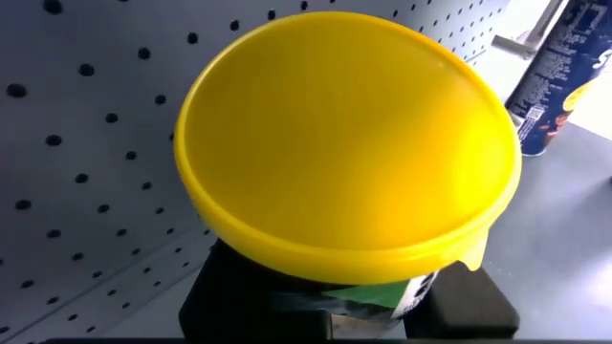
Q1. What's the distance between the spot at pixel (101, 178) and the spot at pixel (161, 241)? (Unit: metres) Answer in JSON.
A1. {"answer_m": 0.075}

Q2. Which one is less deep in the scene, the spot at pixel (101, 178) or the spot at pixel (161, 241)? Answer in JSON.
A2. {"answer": "spot at pixel (101, 178)"}

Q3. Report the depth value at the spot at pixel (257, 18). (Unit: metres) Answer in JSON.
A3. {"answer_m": 0.206}

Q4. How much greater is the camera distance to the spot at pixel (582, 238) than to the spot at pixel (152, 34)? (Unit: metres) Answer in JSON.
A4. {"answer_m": 0.127}

